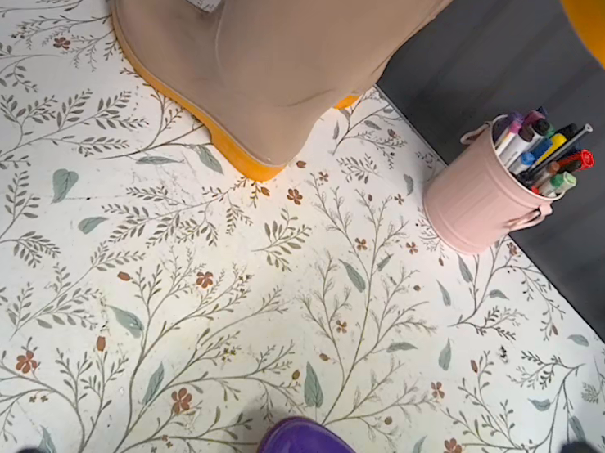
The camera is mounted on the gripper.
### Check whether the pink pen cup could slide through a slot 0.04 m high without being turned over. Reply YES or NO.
NO.

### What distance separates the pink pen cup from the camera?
0.554 m.

